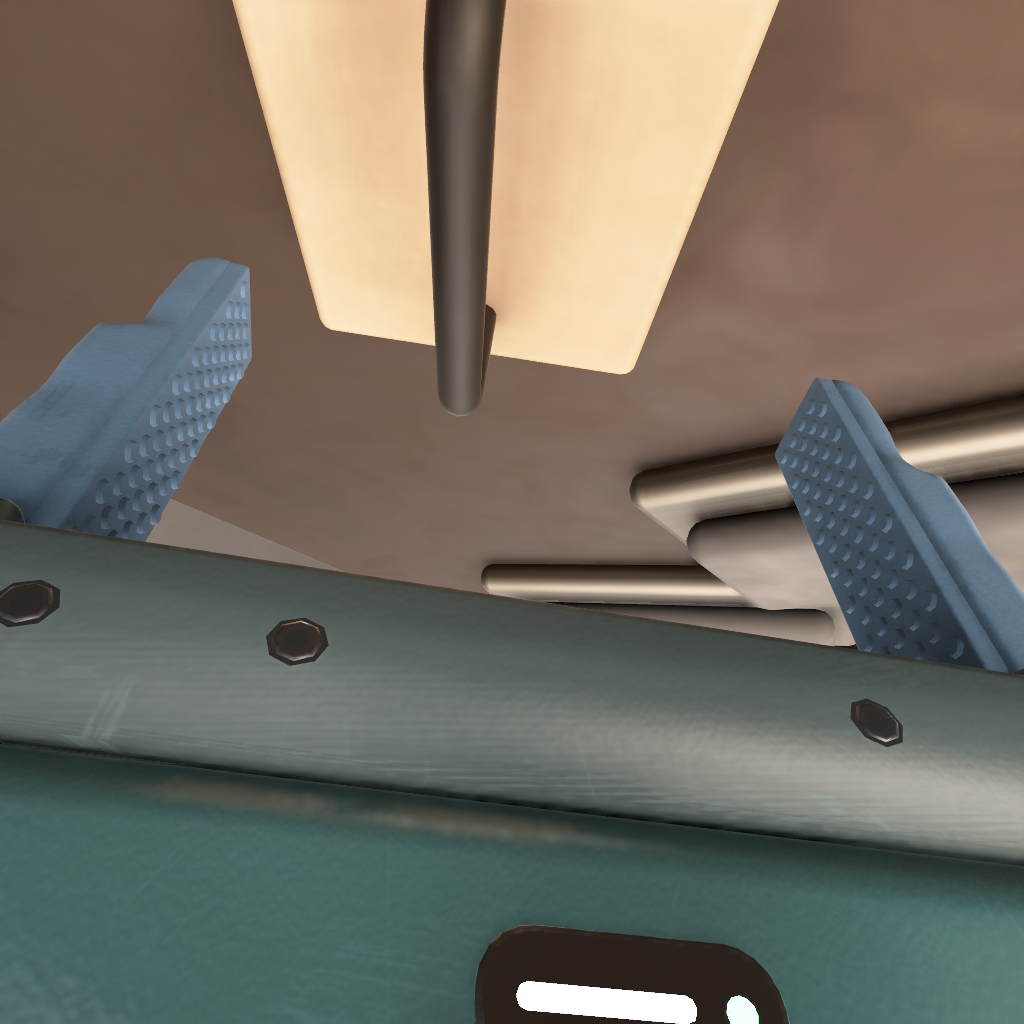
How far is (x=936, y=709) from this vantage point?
2.70 inches

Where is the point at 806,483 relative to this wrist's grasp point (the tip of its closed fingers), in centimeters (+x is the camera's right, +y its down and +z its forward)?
(5.3, 2.4, -0.5)

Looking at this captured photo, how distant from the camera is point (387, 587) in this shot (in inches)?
2.61

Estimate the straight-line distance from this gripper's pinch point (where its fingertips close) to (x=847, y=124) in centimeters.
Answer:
8.8

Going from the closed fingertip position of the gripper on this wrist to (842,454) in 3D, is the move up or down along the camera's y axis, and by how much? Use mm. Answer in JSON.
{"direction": "down", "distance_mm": 19}

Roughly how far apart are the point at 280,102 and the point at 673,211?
0.080 meters

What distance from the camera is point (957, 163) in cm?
16.6

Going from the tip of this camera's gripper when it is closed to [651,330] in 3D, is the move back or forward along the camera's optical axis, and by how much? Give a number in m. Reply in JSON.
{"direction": "forward", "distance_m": 0.085}

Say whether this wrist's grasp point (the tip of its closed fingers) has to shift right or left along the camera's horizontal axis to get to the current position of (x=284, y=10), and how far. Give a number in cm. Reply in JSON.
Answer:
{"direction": "left", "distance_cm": 4.3}

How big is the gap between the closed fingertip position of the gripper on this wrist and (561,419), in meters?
0.144

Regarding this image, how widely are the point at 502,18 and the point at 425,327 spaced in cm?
11.1

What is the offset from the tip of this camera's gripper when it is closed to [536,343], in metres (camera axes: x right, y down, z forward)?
(0.002, -0.017, 0.052)

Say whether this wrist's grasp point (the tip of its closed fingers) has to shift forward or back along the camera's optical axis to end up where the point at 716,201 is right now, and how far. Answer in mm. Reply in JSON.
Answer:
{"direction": "forward", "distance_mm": 35}

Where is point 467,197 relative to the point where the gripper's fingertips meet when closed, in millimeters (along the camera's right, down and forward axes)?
(-11, -18, -38)

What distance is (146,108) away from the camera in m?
0.182

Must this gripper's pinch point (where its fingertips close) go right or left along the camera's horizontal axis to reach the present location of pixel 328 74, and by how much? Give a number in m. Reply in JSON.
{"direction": "left", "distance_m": 0.038}

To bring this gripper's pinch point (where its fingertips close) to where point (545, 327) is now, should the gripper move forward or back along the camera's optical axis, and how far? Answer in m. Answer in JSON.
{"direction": "forward", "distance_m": 0.045}

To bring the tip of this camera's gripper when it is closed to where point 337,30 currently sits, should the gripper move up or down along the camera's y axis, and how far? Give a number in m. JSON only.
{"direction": "up", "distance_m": 0.053}

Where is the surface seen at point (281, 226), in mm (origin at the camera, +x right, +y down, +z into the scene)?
(-66, -82, 214)

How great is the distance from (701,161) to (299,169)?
82 mm
